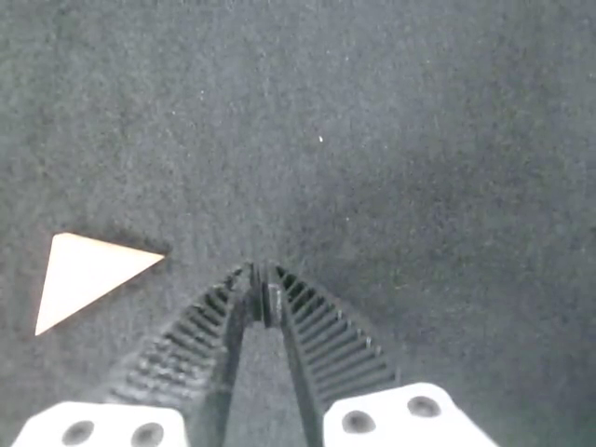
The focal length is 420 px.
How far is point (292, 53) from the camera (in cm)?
14.3
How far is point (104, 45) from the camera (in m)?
0.144
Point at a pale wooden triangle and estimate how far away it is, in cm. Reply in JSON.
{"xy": [88, 272], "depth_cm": 13.9}
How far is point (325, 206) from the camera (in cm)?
14.4
